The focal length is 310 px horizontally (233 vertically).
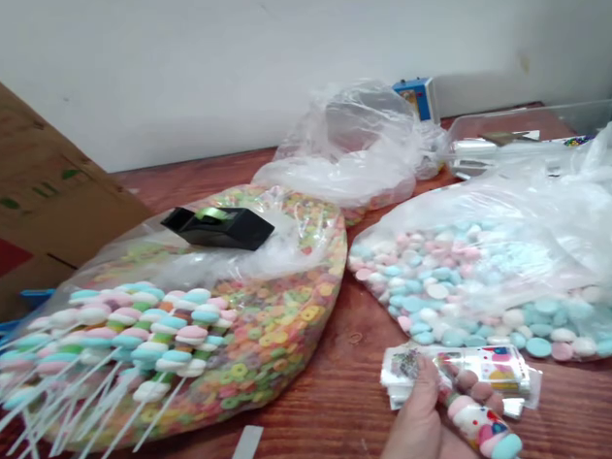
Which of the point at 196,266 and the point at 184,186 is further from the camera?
the point at 184,186

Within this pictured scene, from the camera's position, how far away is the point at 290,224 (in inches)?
21.16

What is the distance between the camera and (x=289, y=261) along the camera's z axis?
43.3 centimetres

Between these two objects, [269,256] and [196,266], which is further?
[196,266]

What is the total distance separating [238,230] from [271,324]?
0.17 m

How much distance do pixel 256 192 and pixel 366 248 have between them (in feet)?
0.94

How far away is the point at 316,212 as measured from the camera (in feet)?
1.81

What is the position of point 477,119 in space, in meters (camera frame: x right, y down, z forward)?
(0.443, -0.394, 0.743)

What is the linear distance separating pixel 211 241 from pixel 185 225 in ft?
0.15

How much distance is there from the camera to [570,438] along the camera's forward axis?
21.0 cm

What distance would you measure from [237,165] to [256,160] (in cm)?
7.3

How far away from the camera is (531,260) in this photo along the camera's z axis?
1.004ft

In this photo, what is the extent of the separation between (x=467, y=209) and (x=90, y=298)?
19.66 inches

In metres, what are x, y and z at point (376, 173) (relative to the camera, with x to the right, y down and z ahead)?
(0.109, -0.119, 0.484)

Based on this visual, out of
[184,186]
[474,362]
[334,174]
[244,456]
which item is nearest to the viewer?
[474,362]

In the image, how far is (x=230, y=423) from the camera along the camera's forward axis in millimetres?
398

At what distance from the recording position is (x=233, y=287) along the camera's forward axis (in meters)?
0.47

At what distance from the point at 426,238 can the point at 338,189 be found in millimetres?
176

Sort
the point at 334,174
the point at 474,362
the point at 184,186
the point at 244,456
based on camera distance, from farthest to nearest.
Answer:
the point at 184,186 > the point at 334,174 > the point at 244,456 > the point at 474,362

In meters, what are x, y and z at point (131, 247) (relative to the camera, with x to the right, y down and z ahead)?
(-0.292, 0.046, 0.672)

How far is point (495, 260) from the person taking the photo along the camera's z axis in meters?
0.33

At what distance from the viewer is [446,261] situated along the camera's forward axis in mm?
390
